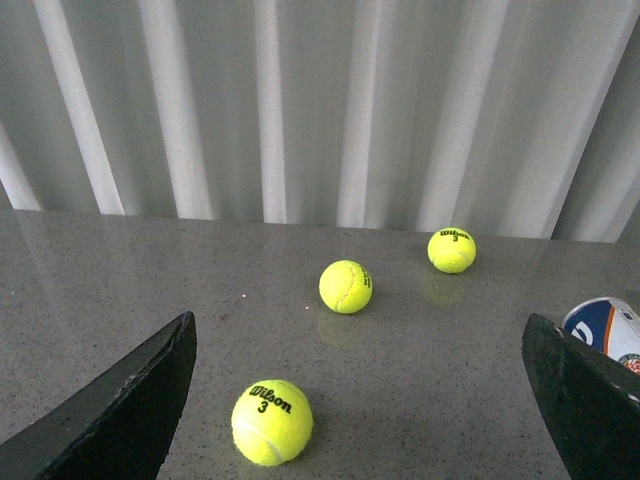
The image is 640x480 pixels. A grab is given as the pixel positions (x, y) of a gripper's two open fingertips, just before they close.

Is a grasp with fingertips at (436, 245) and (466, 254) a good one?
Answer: No

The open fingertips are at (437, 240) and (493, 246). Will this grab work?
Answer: No

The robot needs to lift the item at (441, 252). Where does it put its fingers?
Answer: [[425, 244], [477, 261]]

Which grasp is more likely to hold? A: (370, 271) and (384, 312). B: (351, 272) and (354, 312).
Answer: B

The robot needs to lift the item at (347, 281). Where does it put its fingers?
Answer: [[313, 294], [375, 281]]

